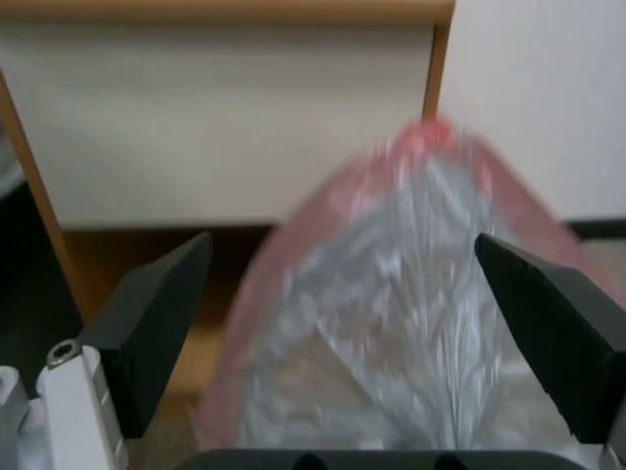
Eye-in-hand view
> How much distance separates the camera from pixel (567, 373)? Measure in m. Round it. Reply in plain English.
The depth is 0.08 m.
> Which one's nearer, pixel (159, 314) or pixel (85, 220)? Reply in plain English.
Closer: pixel (159, 314)
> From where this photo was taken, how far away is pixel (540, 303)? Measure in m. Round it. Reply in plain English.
It's about 0.09 m away.
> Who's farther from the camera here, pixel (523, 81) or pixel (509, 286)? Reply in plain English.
Pixel (523, 81), by depth.
